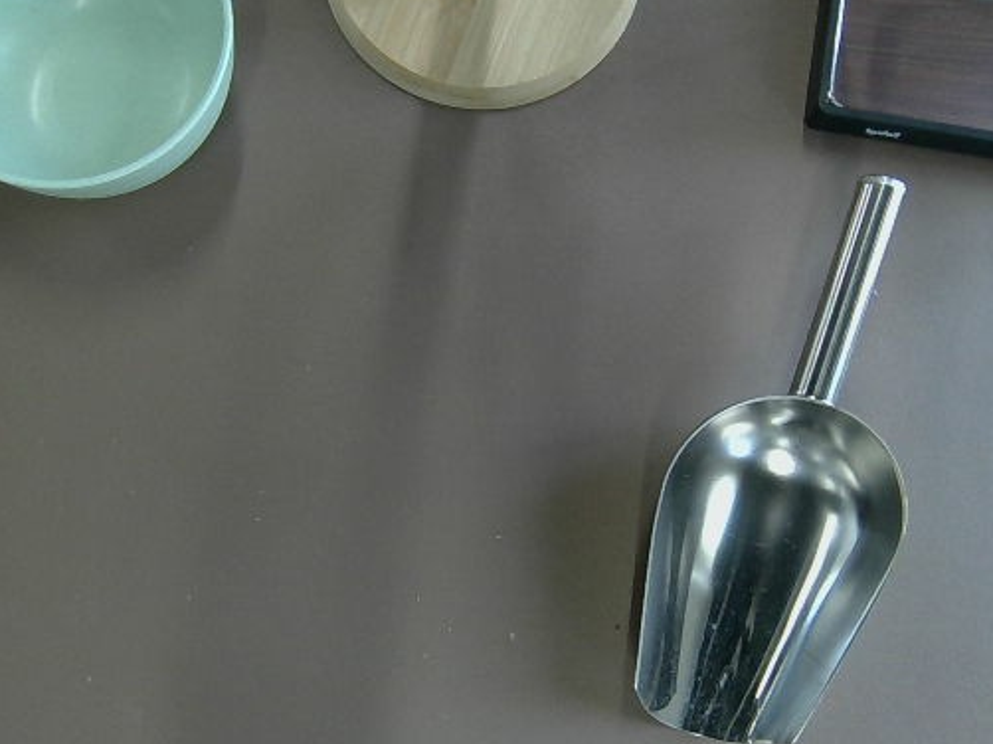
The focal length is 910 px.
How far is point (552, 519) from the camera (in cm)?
40.1
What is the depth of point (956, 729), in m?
0.391
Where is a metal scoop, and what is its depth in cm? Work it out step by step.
Location: (780, 515)
Opposite edges: (708, 421), (905, 503)
Span in the image = √((905 − 708)² + (503 − 421)²) = 213 px
Real span ≈ 8.4 cm
Distance = focal length × real span ÷ span in the image = 910 × 8.4 ÷ 213 = 35.9 cm
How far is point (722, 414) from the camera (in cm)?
36.4
